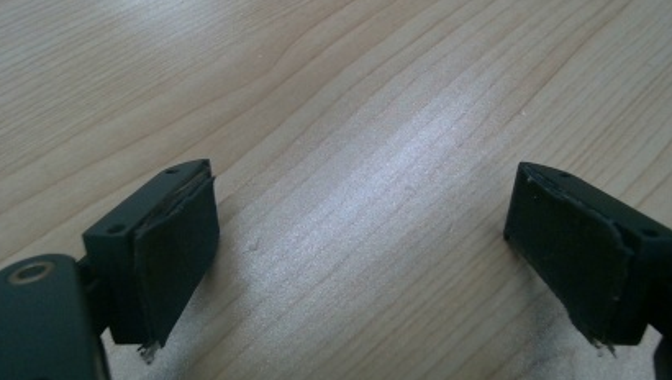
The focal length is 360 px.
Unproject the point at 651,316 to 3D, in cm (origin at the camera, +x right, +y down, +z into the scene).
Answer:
(5.7, 2.3, 6.3)

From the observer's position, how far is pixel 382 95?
0.406ft

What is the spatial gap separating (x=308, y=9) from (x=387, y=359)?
0.417 ft

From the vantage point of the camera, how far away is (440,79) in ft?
0.418

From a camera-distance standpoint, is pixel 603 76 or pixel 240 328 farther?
pixel 603 76

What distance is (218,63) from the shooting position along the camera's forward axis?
0.128 m

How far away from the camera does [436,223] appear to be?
10.6 centimetres

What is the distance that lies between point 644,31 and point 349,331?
163 mm

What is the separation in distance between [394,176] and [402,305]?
39 millimetres

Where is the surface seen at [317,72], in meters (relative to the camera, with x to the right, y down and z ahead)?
(-0.007, -0.042, 0.127)

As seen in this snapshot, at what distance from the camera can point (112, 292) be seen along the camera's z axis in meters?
0.063

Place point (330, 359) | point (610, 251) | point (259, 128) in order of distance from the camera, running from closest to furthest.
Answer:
point (610, 251), point (330, 359), point (259, 128)

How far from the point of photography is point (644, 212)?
0.109 metres

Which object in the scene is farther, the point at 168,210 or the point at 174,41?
the point at 174,41

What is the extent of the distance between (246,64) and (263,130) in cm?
2.9

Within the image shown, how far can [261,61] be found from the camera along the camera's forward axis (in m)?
0.128

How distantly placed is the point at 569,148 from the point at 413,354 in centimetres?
8.5

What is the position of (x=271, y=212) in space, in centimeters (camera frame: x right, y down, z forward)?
(-1.9, 0.7, 10.6)

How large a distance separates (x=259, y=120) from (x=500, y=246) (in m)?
0.085

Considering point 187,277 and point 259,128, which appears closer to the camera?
point 187,277

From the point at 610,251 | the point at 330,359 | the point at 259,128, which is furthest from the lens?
the point at 259,128

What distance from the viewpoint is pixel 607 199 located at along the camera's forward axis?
72 mm

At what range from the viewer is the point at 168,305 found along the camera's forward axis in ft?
0.231
